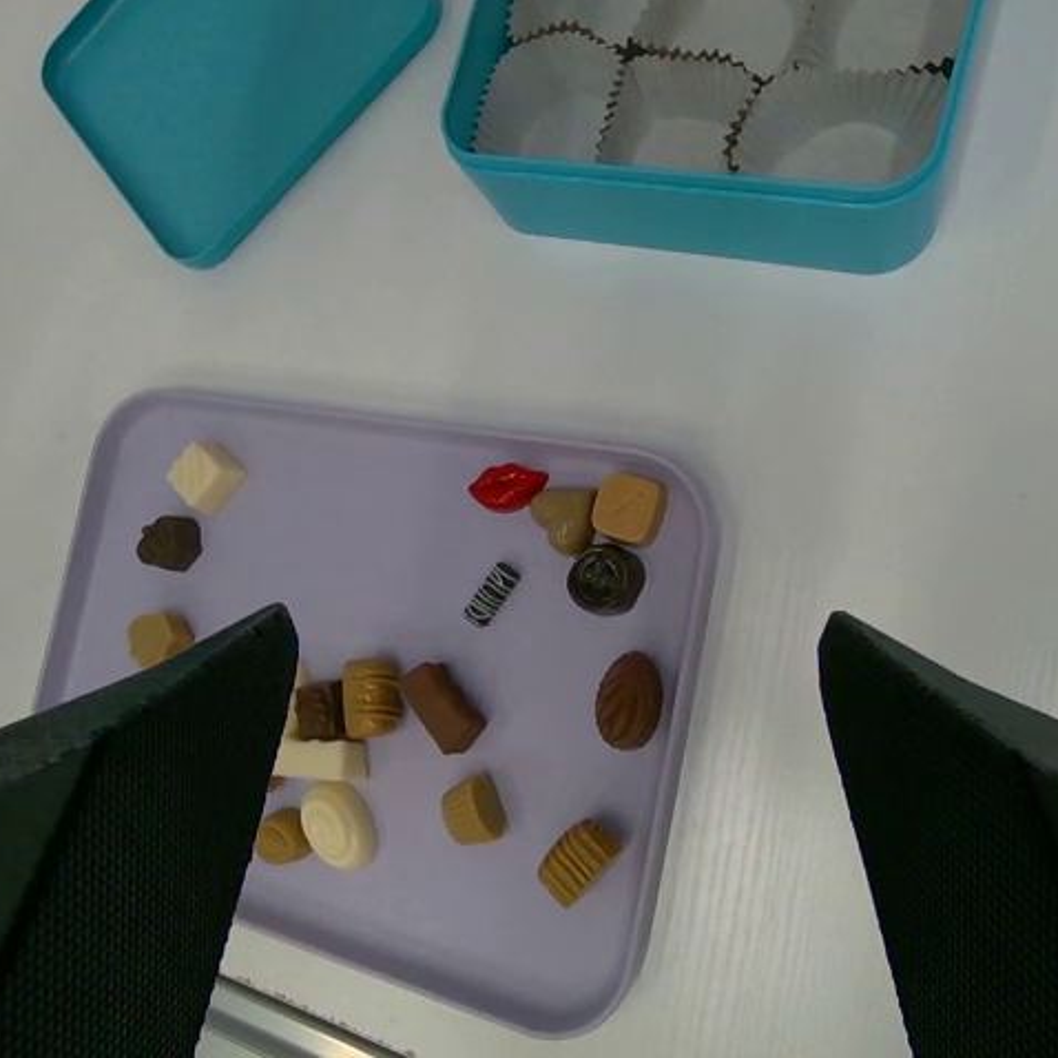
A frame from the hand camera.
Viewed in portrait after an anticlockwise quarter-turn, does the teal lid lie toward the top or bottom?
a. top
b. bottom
b. bottom
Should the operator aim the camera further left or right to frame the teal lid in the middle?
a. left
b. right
a. left
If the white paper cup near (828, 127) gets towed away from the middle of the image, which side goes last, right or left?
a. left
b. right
a. left
